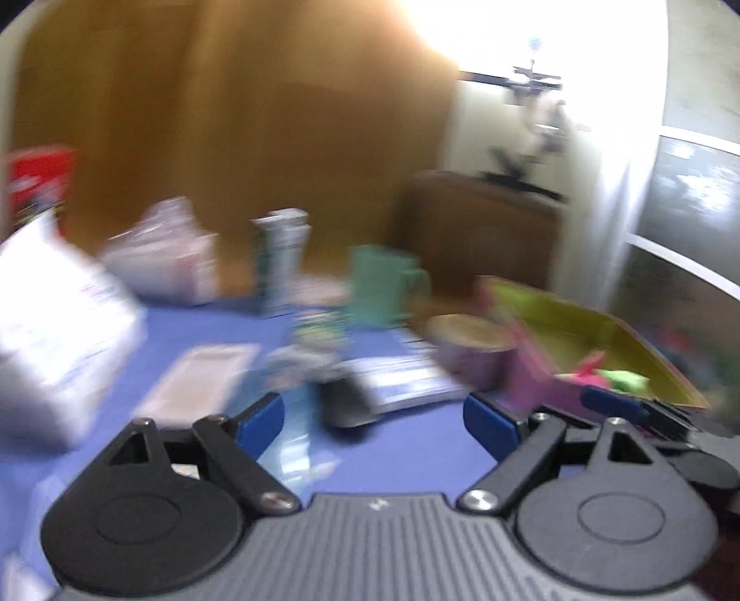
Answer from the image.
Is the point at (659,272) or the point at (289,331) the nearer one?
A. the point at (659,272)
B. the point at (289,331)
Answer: B
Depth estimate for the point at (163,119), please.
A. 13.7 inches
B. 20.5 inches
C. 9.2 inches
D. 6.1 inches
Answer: A
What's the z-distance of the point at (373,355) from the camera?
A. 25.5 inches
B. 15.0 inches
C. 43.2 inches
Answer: B
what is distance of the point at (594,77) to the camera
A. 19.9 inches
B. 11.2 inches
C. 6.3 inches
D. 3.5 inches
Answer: A
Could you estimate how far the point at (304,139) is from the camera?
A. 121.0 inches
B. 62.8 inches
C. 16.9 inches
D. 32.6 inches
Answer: C
